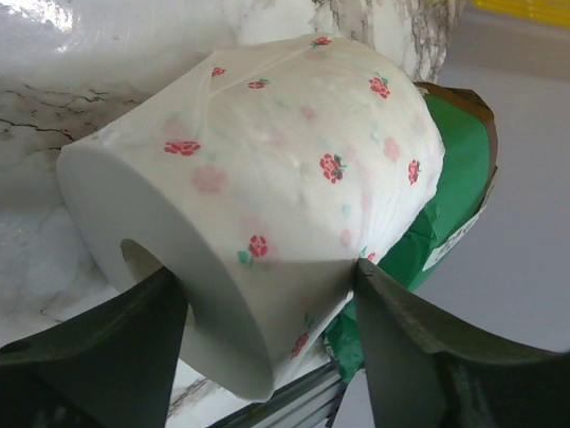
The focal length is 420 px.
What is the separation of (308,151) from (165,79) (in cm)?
9.1

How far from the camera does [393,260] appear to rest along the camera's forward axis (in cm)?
23.2

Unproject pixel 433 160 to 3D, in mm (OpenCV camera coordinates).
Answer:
(59, -21, 164)

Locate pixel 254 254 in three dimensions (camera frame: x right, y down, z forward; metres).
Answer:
(-0.008, 0.010, 0.108)

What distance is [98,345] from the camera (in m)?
0.077

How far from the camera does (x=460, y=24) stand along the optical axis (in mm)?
466

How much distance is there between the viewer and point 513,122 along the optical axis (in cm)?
44.2

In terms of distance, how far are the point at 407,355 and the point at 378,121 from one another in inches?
3.36

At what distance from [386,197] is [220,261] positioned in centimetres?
6.7

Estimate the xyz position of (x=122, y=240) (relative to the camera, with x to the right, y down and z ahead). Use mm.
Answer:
(-54, 9, 139)

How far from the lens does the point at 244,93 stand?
128mm

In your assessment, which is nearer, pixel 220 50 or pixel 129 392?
pixel 129 392

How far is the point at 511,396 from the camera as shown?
0.048m

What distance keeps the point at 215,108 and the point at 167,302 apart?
0.058 metres

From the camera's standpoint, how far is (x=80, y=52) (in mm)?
149

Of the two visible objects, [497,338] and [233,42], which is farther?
[233,42]

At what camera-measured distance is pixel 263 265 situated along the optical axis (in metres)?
0.109

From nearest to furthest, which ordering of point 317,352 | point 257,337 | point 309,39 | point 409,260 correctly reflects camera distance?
point 257,337 < point 309,39 < point 409,260 < point 317,352

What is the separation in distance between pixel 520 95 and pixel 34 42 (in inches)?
17.94

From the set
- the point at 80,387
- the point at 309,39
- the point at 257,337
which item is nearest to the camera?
the point at 80,387

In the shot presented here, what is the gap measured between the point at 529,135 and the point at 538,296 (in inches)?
6.66

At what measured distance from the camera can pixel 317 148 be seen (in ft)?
0.414
